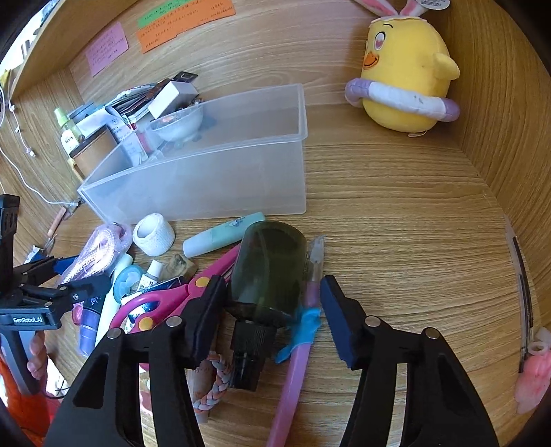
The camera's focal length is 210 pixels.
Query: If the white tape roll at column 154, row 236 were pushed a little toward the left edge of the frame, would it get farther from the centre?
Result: Yes
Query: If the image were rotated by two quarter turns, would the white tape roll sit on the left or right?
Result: Right
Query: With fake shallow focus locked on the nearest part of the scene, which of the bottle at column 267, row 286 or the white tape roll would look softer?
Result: The white tape roll
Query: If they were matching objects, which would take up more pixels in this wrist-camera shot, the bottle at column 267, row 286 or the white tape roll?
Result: The bottle
